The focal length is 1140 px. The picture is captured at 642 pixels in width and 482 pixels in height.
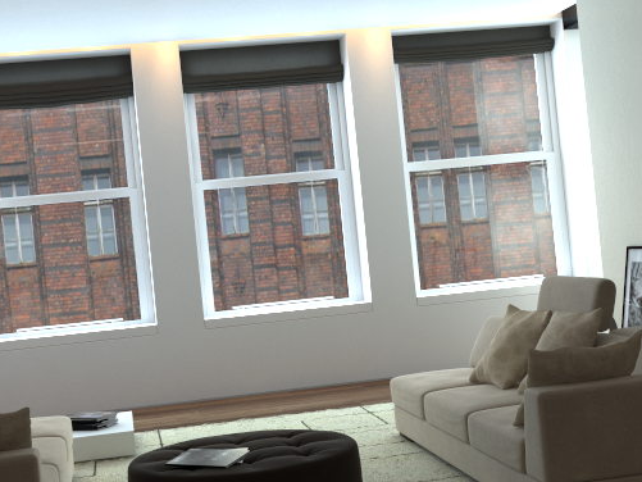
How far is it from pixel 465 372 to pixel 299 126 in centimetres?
385

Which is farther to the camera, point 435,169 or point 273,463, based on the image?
point 435,169

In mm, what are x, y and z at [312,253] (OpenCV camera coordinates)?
(-81, 107, 10038)

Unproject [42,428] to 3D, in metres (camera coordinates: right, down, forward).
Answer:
(-1.52, 1.02, 6.16)

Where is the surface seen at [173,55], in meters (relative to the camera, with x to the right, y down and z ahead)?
(-1.24, -1.56, 9.50)

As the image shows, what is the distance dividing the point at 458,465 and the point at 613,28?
414 centimetres

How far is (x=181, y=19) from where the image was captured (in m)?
8.47

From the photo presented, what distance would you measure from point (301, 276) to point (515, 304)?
1889 millimetres

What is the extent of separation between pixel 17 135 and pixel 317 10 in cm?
288

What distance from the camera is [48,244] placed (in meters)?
9.63

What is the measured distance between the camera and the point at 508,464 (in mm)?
4975

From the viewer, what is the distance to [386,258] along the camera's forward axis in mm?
9811

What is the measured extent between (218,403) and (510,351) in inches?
148

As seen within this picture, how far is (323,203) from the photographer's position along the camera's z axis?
33.0ft

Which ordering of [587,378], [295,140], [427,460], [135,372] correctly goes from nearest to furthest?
[587,378] < [427,460] < [135,372] < [295,140]

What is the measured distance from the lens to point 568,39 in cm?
1013

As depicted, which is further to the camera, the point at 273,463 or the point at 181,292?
the point at 181,292

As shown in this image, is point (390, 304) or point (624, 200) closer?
point (624, 200)

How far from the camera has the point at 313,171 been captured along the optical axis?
10075 mm

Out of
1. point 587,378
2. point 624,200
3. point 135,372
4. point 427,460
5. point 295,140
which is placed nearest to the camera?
point 587,378

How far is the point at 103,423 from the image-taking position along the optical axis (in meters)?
7.31

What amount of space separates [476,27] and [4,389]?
5123mm

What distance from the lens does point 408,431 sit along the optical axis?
6.73 metres
